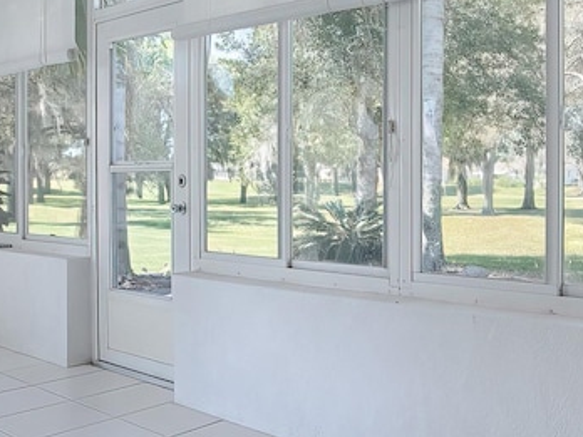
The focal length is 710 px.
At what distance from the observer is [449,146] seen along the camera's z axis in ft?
9.09

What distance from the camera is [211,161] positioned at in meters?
3.69

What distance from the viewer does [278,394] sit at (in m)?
3.18

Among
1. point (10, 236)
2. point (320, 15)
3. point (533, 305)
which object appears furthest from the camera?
point (10, 236)

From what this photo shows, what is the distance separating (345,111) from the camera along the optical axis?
3.11 meters

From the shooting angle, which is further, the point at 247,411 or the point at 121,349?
the point at 121,349

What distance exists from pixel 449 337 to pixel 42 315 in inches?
119

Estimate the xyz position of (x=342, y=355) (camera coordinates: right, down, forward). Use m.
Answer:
(0.21, 0.57, 2.92)

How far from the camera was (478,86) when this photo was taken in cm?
269

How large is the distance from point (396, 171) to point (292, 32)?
3.01ft

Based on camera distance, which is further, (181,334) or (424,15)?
(181,334)

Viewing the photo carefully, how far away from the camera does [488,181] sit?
2667mm

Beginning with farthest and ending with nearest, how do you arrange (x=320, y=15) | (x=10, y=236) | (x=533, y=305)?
(x=10, y=236) > (x=320, y=15) > (x=533, y=305)

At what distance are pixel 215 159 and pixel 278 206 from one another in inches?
19.6

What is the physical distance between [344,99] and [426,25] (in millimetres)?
496

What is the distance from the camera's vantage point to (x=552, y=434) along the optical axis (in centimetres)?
235

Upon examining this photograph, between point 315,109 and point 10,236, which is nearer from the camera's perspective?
point 315,109

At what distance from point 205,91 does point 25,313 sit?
216cm

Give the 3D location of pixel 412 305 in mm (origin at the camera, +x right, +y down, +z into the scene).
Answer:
(469, 336, 2725)

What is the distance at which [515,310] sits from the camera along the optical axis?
253cm

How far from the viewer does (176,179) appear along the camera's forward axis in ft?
12.7

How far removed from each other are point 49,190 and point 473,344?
341 centimetres

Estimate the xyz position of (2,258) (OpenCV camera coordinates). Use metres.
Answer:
(-2.02, 0.28, 4.96)
